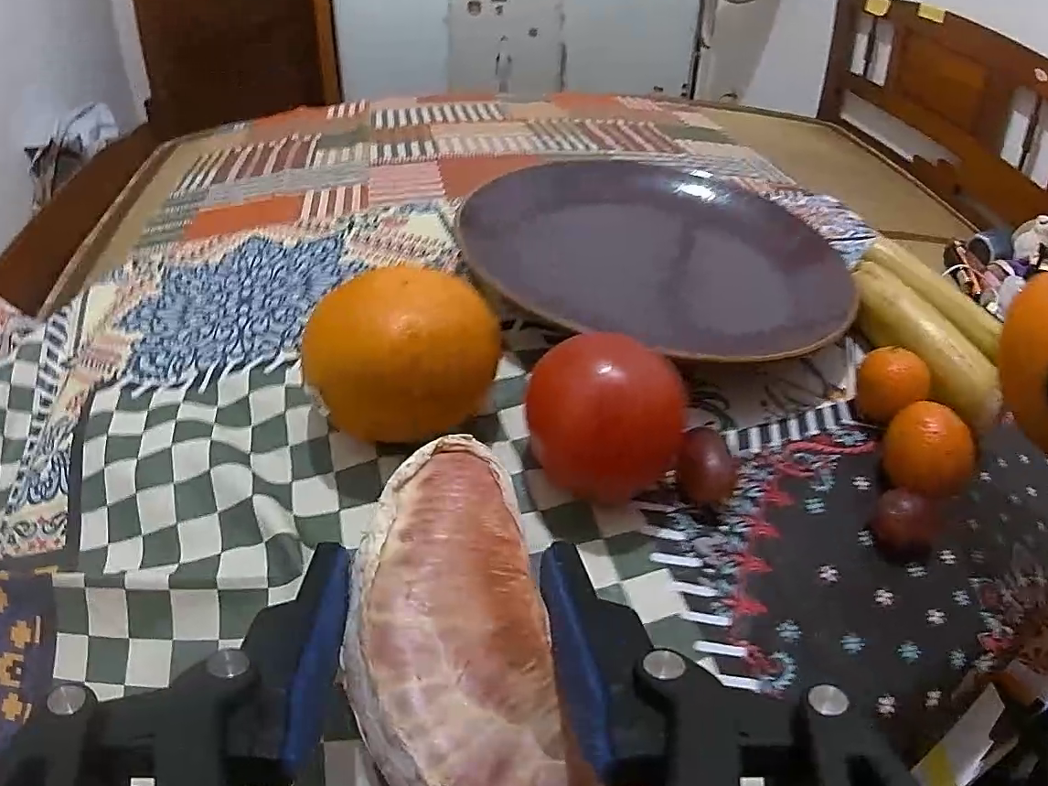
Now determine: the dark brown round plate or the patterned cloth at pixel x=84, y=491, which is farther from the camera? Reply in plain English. The dark brown round plate, by depth.
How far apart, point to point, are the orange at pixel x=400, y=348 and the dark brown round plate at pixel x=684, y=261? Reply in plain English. Looks like 17.1 cm.
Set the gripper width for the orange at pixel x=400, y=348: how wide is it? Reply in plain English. Best guess: 5.9 cm.
